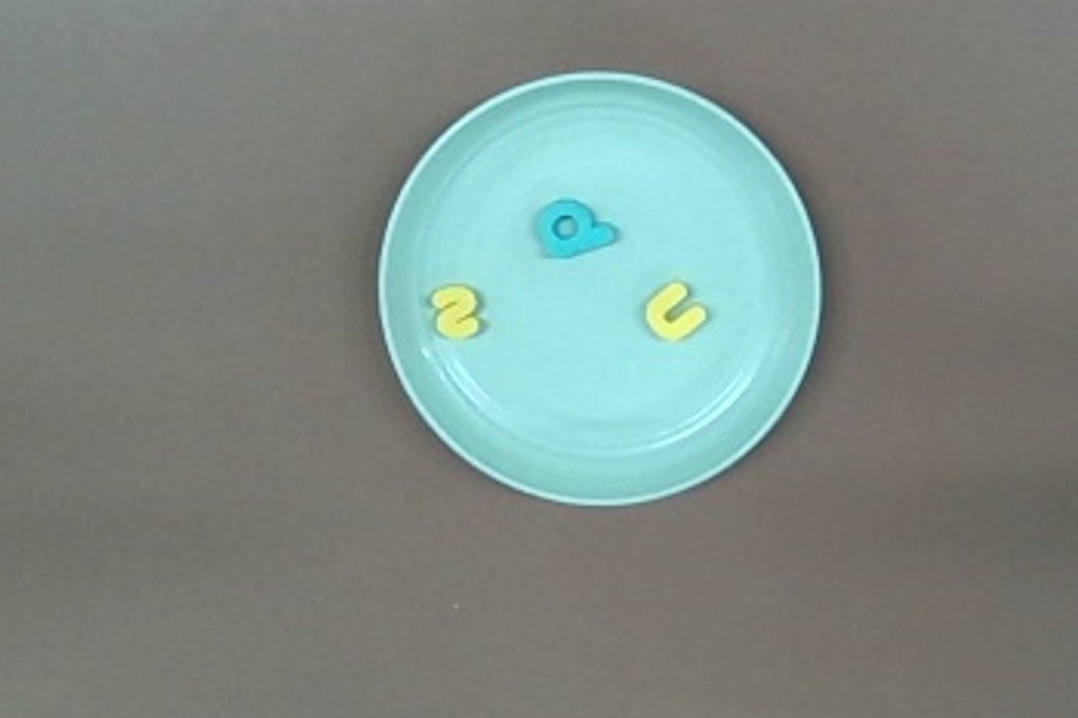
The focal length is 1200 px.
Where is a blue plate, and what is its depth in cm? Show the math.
Pixel: (599, 272)
Edges: (380, 288), (817, 288)
Apparent size = 817 - 380 = 437 px
Actual size ≈ 19.8 cm
Distance from the camera = focal length * actual size / apparent size = 1200 * 19.8 / 437 = 54.4 cm
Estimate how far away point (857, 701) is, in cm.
61.1
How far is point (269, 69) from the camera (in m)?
0.542
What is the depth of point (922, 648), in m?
0.604
